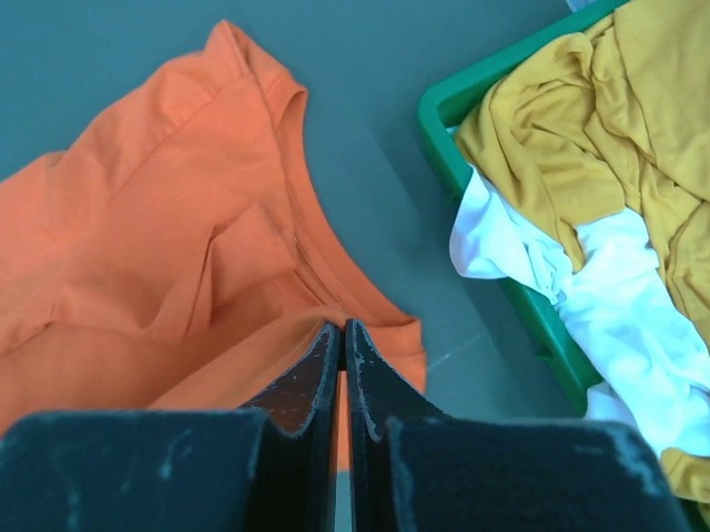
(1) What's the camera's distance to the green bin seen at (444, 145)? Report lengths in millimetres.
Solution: 260 millimetres
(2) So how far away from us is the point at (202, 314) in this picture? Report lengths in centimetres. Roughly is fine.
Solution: 27 centimetres
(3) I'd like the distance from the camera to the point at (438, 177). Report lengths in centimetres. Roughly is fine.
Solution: 32 centimetres
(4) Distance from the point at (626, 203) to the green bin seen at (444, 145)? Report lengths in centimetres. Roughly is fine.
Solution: 13 centimetres
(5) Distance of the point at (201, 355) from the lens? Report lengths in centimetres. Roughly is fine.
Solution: 29 centimetres
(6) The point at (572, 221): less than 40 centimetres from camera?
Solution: yes
